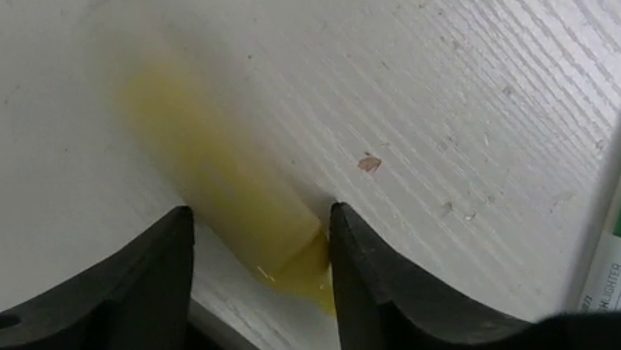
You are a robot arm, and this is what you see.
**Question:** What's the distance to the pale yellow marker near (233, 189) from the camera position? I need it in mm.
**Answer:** Close to 152 mm.

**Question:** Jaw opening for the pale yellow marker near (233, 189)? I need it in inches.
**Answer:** The pale yellow marker near (233, 189): about 1.0 in.

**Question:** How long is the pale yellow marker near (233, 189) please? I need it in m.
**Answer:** 0.107 m end to end.

